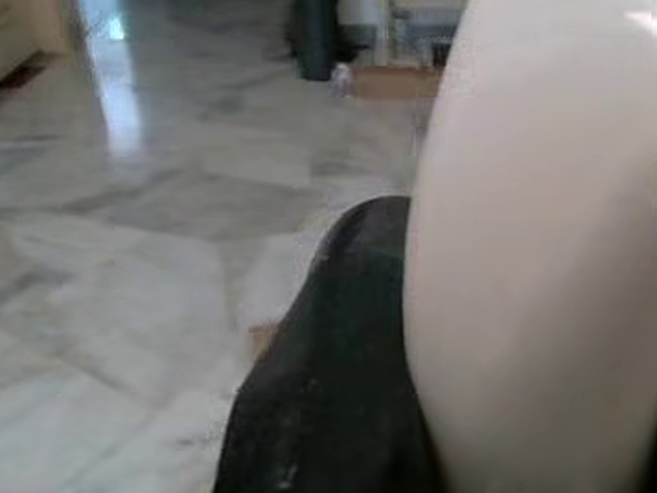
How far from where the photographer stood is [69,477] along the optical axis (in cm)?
112.3

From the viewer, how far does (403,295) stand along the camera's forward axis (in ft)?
0.204

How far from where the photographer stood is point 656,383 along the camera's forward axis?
0.056 metres

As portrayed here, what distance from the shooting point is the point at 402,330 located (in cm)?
6.3
